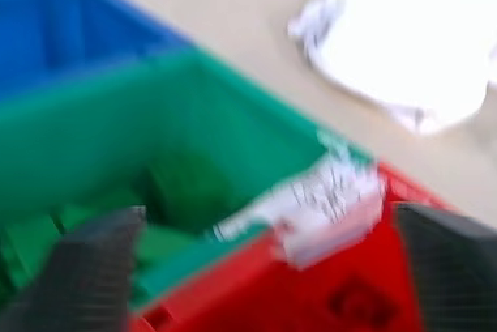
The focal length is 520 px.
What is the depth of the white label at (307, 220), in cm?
20.2
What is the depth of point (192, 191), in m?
0.260
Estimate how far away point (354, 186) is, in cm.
20.3
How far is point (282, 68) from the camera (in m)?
0.461
